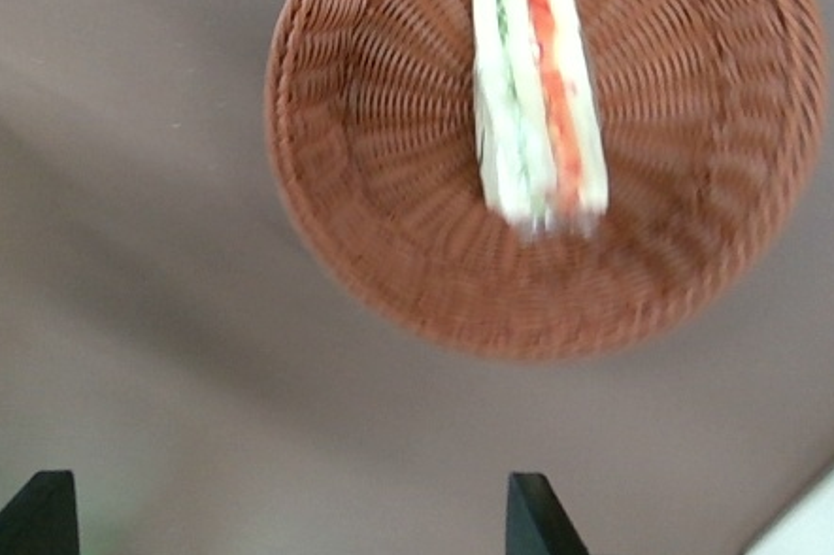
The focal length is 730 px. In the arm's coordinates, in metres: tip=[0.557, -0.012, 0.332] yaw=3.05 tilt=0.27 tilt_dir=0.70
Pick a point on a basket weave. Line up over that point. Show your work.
Basket weave: pixel (697, 6)
Where the gripper would land: (425, 155)
Gap right in the picture ≈ 0.146 m
Gap up in the picture ≈ 0.089 m
Picture right, in the arm's axes = (cos(yaw), sin(yaw)) = (cos(3.05), sin(3.05)) = (-0.996, 0.091)
Picture up, in the arm's axes = (-sin(yaw), cos(yaw)) = (-0.091, -0.996)
Move = gap right * picture right + gap up * picture up = 0.146 * (-0.996, 0.091) + 0.089 * (-0.091, -0.996) = (-0.154, -0.075) m
Target = tip + move = (0.557, -0.012) + (-0.154, -0.075) = (0.403, -0.087) m
Length of the move = sqrt((-0.154)^2 + (-0.075)^2) = 0.171 m
Already lined up (within 0.02 m)? 0.171 >= 0.02, so no
